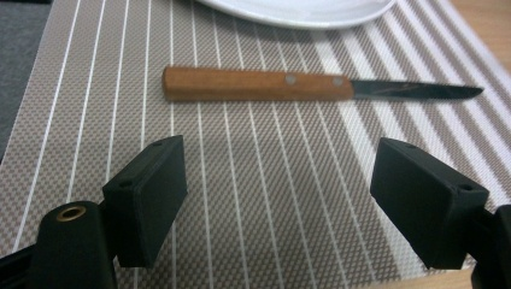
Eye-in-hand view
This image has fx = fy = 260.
Hey, how wide's the table knife located at <192, 84>? Reply in plain English.
Around 1.4cm across.
